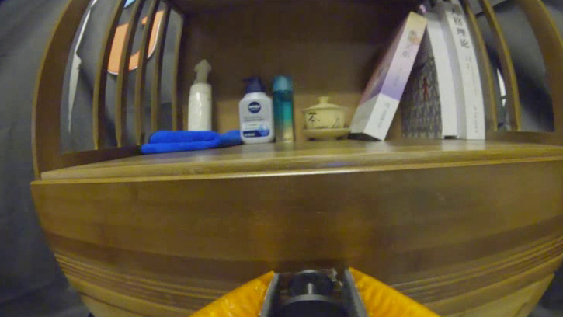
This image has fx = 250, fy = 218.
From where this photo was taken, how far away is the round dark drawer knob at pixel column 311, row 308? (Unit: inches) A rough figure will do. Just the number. 4
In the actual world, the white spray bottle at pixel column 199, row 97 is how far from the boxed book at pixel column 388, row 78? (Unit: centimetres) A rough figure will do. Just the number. 34
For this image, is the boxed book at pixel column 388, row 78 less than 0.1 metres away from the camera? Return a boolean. false
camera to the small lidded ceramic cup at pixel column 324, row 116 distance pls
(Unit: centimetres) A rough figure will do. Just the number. 40
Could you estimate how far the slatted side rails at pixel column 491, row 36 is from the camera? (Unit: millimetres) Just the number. 222
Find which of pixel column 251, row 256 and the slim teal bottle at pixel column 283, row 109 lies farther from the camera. slim teal bottle at pixel column 283, row 109
